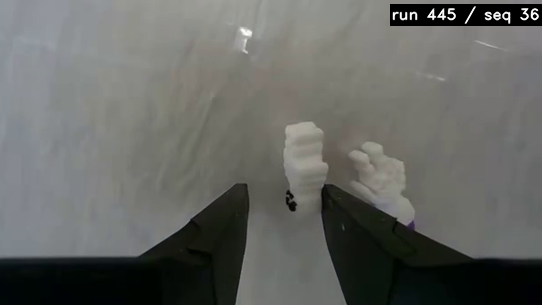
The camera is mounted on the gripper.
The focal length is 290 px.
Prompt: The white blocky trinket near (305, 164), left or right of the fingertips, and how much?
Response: Right: 5 mm.

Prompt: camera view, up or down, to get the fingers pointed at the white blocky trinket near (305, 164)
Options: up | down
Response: up

